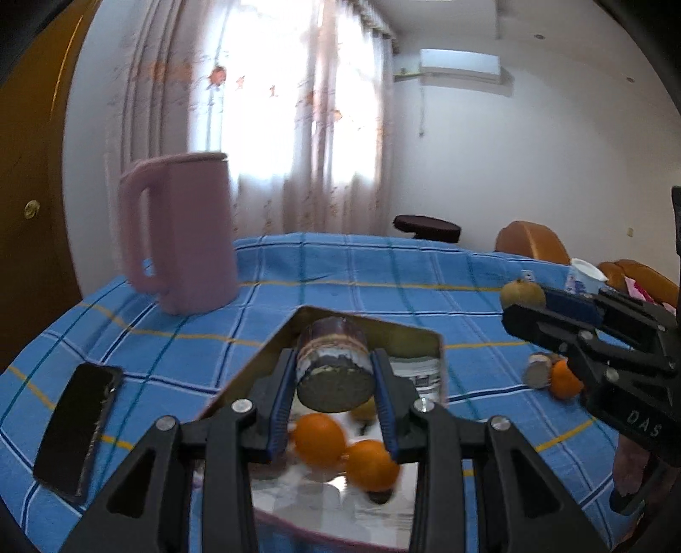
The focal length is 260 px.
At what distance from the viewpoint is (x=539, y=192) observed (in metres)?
1.763

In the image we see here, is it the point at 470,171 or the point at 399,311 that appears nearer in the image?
the point at 399,311

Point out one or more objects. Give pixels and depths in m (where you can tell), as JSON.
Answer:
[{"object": "blue checked tabletop", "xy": [361, 277], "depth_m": 0.425}, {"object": "short purple-and-tan cylinder", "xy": [333, 366], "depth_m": 0.095}, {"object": "shallow metal tray", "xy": [297, 323]}]

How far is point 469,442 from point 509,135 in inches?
109.16

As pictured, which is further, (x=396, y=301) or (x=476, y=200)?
(x=476, y=200)

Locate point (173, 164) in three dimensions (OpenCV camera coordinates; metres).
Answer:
(-0.187, -0.148, 0.236)

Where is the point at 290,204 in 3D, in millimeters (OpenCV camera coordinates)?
(-236, -482, 1383)

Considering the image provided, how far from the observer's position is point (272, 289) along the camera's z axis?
0.394m

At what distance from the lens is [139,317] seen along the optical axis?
0.289 metres

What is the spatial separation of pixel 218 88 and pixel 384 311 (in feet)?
3.371

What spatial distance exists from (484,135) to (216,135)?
2.328m

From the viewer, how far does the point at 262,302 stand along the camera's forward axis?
1.173ft

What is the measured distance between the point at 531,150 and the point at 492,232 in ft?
3.148

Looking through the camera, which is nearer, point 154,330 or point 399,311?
point 154,330

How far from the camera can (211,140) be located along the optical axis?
80.9cm

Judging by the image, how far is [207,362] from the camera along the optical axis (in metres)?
0.234

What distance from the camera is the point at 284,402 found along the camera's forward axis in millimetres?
87

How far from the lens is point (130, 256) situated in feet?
0.730
